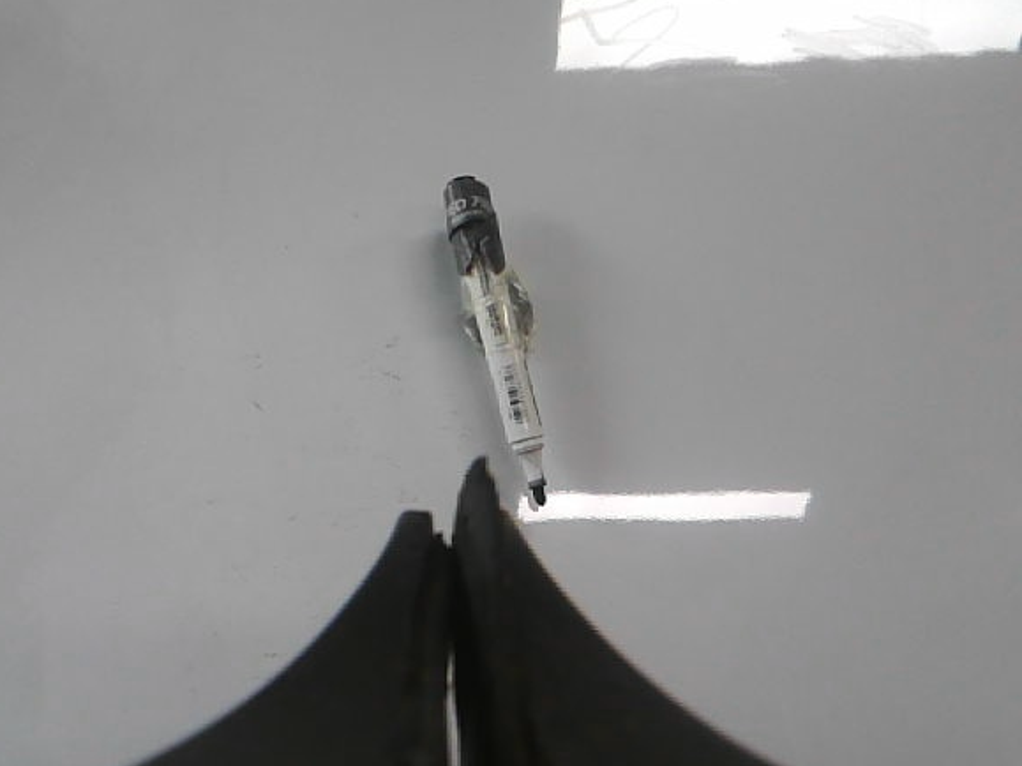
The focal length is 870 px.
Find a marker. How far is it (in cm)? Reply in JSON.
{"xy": [498, 307], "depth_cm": 34.4}
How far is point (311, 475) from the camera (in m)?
0.356
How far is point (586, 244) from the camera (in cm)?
37.8
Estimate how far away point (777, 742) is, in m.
0.334
